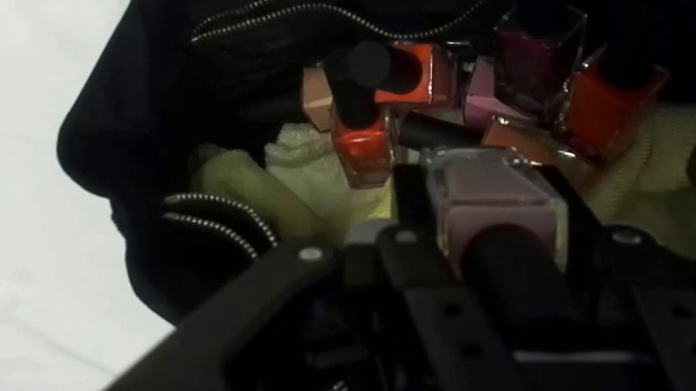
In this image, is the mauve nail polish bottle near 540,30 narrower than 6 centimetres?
yes
